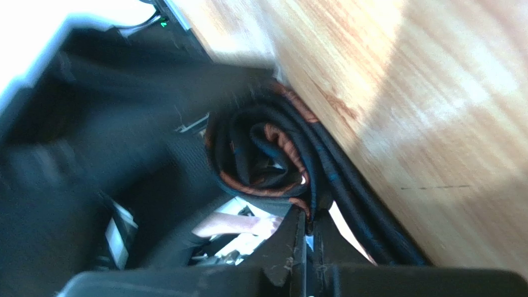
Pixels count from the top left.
Q: Could you tell me how far to the left or right the loose coil near (257, 162) is from the fingers?
A: left by 2.5 centimetres
B: right by 2.5 centimetres
A: A
Q: After a 4.4 centimetres push forward along its pointing axis, is the end effector still shy of the loose coil near (257, 162)?
A: Yes
B: No
A: B
